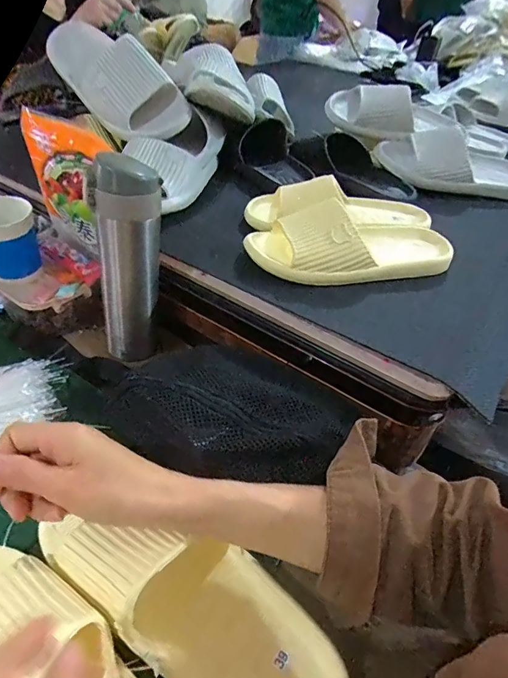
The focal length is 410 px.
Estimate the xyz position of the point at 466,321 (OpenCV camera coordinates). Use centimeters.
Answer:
(52.4, -4.4, 100.3)

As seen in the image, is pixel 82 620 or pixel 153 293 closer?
pixel 82 620

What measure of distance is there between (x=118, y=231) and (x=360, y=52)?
1724 mm

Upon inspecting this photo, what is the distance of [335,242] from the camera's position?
1.465 ft

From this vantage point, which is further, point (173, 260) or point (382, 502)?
point (173, 260)

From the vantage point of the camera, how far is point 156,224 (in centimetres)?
42.8

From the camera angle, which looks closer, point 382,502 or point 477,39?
point 382,502

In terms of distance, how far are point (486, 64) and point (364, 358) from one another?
1291 millimetres

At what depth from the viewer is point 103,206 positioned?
38.9cm

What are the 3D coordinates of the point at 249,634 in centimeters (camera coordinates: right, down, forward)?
(-0.4, 22.0, 30.1)

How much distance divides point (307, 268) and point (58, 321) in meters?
0.325

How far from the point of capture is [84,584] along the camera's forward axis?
0.905 ft

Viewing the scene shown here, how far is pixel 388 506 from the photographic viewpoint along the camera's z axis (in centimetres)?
26.6

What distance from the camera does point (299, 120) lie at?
1.724 m

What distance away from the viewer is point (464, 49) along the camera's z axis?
4.486 ft

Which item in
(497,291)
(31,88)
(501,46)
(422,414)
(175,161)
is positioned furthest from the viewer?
(501,46)

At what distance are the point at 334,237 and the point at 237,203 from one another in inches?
8.35

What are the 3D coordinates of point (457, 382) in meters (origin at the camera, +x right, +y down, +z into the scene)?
(0.536, 0.114, 1.069)

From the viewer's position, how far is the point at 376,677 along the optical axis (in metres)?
0.282

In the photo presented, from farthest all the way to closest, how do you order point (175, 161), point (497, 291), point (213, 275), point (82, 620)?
1. point (497, 291)
2. point (175, 161)
3. point (213, 275)
4. point (82, 620)

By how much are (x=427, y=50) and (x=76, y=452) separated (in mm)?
1718

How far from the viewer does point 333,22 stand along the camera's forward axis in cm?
156.1

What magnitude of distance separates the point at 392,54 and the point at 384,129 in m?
1.033
